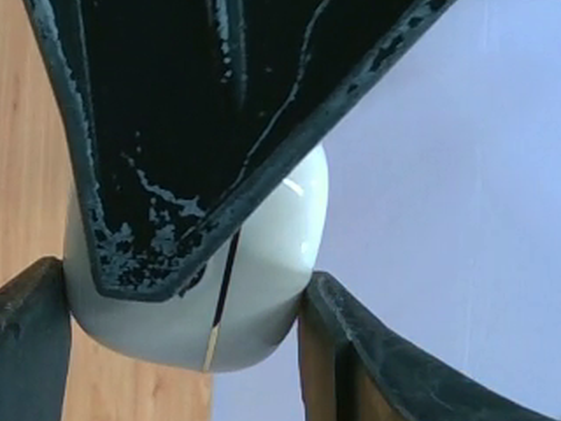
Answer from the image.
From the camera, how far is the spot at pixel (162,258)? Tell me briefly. It's about 10.8cm away.
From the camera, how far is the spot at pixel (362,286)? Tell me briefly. It's about 66.0cm away.
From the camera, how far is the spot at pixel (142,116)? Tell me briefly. It's about 9.8cm away.
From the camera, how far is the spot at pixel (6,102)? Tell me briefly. It's about 47.7cm away.
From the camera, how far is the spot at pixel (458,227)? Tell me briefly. It's about 62.2cm away.
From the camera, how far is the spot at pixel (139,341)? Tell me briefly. It's about 13.1cm away.
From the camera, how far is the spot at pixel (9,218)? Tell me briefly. 48.6cm, roughly.
